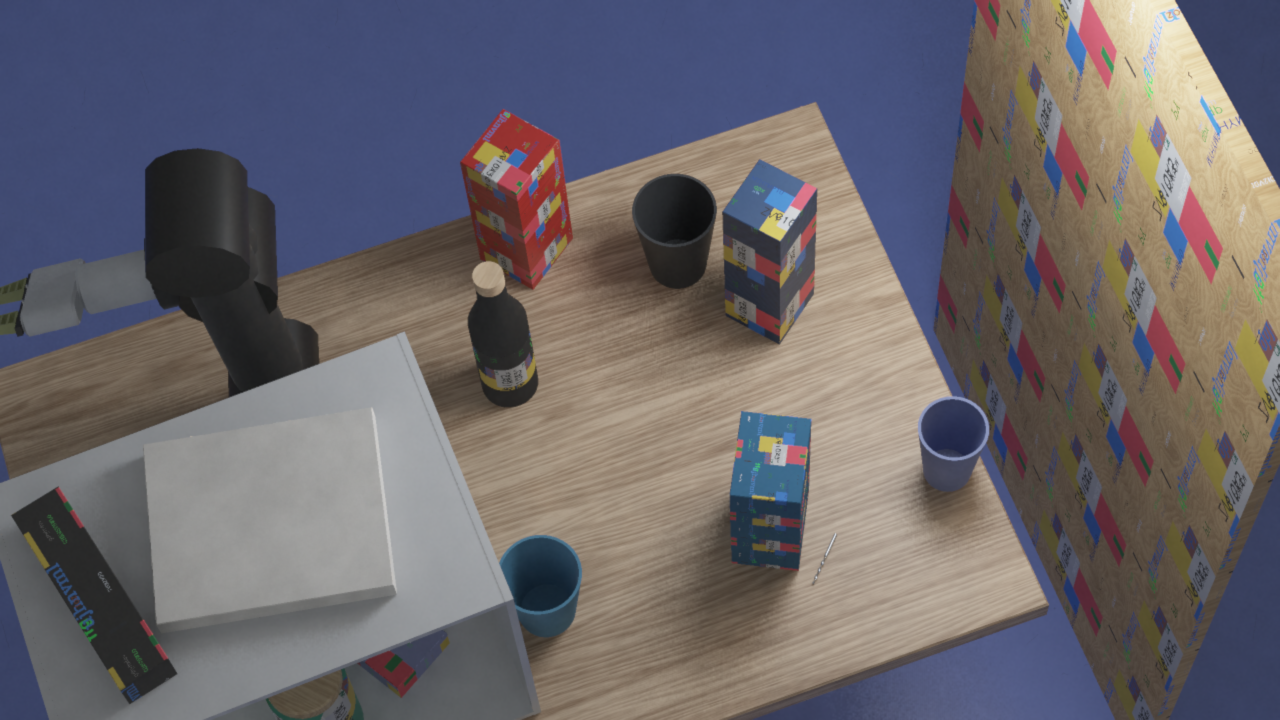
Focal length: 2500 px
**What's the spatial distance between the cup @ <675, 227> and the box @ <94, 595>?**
approximately 0.79 m

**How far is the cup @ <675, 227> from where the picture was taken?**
approximately 2.66 m

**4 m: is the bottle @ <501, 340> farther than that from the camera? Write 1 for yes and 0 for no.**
0

